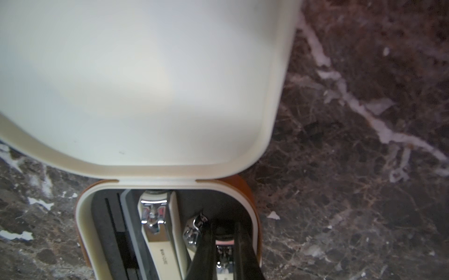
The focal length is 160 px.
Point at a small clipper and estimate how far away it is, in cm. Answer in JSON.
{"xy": [158, 205], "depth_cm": 8.4}
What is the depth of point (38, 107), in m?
0.062
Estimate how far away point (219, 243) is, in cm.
8.7
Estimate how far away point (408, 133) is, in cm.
8.7
